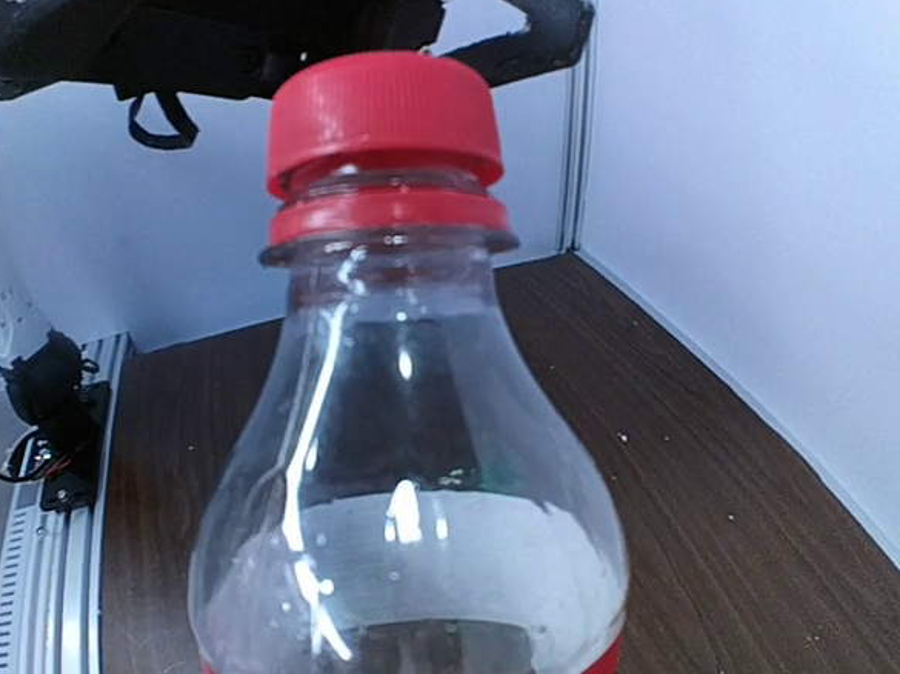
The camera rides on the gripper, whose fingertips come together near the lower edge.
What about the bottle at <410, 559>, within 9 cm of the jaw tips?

yes

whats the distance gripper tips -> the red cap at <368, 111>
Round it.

roughly 9 cm

